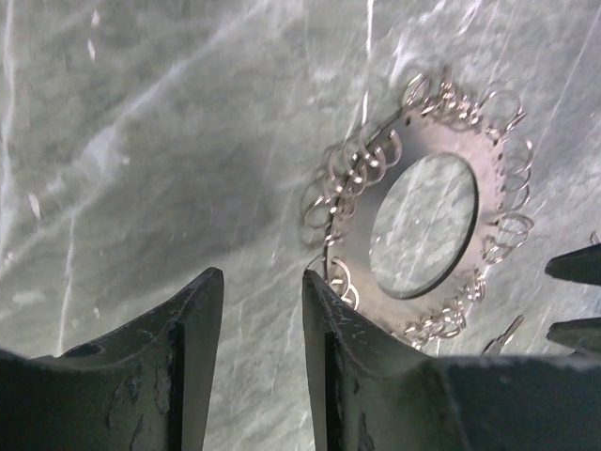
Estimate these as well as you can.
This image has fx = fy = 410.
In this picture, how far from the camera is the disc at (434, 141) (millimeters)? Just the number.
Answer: 216
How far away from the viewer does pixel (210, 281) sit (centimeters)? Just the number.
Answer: 12.6
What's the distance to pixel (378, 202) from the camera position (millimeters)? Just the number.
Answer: 209
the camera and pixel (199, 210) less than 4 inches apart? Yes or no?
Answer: No
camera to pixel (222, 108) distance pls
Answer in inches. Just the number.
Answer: 5.9
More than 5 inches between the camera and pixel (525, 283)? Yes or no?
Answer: Yes
